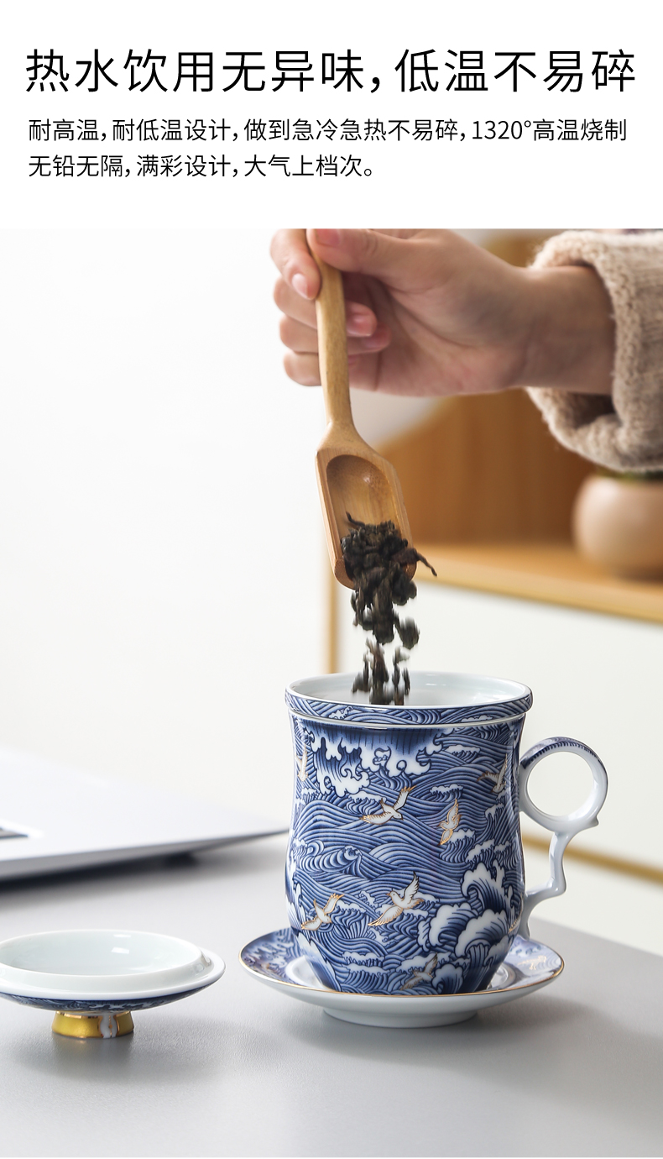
Give me the width of the blue and white porcelain cup at (417, 830), please.
[a] 9.9 centimetres [b] 18.0 centimetres

a

how big is the gold foot on lid at (93, 1025) lengthwise
[a] 2.8 centimetres [b] 1.4 centimetres

a

how far apart the porcelain saucer at (398, 1009) and the blue and white porcelain cup at (417, 830)
[a] 3.5 centimetres [b] 11.4 centimetres [c] 6.4 centimetres [d] 2.0 centimetres

c

Give an estimate of the overall length of the porcelain saucer at (398, 1009).
[a] 49.3 centimetres [b] 11.2 centimetres [c] 5.3 centimetres [d] 23.5 centimetres

b

Tell me the distance from the viewpoint to the porcelain saucer at (398, 1009).
[a] 157.4 centimetres [b] 74.0 centimetres [c] 334.7 centimetres [d] 711.7 centimetres

b

Compare the gold foot on lid at (93, 1025) with the wooden tea scoop at (343, 444): which one is closer to the camera?
[a] the gold foot on lid [b] the wooden tea scoop

a

